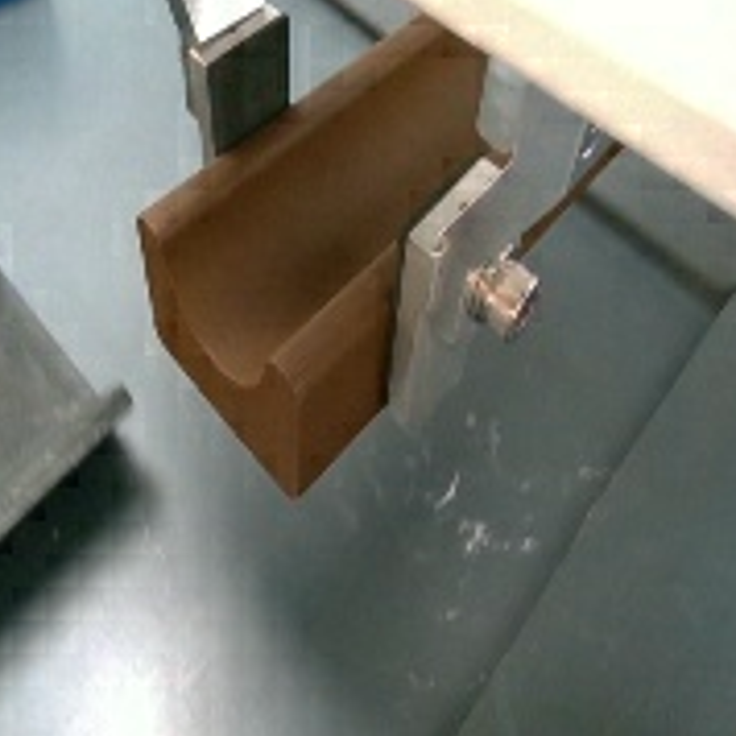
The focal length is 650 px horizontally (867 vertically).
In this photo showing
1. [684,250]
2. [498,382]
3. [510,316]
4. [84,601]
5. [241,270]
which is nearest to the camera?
[510,316]

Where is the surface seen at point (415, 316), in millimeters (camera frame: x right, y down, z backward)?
(8, -7, -114)

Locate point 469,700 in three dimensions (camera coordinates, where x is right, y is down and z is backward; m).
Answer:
(0.031, 0.078, -0.200)

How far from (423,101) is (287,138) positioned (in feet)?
0.13

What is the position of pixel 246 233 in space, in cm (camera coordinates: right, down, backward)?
(-2.7, -2.2, -14.2)

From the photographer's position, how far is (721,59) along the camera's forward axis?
0.07 metres

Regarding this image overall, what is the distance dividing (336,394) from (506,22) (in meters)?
0.06

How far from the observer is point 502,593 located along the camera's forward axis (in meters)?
0.22

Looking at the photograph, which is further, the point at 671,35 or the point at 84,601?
the point at 84,601

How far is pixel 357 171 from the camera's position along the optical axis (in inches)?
6.14

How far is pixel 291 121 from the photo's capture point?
0.492 ft

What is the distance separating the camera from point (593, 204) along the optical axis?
30.5cm

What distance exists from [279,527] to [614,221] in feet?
0.60

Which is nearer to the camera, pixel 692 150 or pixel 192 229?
pixel 692 150

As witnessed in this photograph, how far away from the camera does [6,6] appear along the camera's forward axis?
339 mm

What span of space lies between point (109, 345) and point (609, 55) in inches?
8.58

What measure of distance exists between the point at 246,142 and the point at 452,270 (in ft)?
0.20

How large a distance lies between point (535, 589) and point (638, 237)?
0.450 ft

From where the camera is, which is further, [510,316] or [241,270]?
[241,270]

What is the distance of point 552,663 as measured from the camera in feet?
0.61

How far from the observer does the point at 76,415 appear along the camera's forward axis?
0.727 ft

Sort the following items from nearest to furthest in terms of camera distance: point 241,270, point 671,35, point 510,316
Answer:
point 671,35 → point 510,316 → point 241,270

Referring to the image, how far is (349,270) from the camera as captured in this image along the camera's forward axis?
5.63 inches
